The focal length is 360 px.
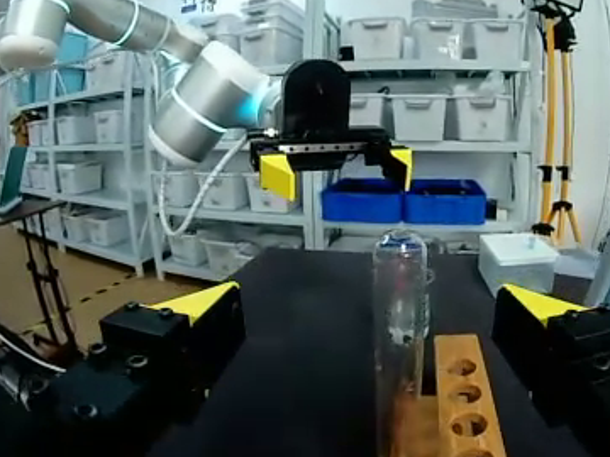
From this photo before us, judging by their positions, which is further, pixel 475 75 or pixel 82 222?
pixel 82 222

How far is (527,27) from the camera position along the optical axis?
134.6 cm

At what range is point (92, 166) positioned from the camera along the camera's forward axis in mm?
2787

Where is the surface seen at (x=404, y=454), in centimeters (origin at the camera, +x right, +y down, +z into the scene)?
(5.1, 14.2, 18.2)

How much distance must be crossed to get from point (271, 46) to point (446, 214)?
1.307 meters

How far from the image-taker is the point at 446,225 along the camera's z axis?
1.675 metres

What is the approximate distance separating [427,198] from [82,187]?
276.8 centimetres

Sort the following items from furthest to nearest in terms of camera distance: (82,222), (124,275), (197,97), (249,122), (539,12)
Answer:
(82,222)
(124,275)
(539,12)
(249,122)
(197,97)

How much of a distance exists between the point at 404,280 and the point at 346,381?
10.48 inches

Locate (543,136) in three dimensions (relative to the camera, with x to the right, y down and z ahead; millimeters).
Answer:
(1182, -430, 1454)

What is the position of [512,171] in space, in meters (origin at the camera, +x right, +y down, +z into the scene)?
(1.317, -0.330, 1.985)

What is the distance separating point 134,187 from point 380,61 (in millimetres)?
2109

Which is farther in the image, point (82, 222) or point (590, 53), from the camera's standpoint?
point (82, 222)

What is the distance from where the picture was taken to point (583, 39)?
161.6 centimetres

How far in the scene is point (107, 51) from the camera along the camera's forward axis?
220.4 cm

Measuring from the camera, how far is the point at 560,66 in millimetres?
1637

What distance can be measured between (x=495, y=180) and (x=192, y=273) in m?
2.107

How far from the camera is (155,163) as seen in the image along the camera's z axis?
2.529m

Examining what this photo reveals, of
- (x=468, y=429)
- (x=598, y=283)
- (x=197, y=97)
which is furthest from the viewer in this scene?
(x=197, y=97)

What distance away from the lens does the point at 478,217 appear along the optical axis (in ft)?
5.289

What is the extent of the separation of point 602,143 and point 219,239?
2665mm

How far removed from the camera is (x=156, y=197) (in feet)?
7.706
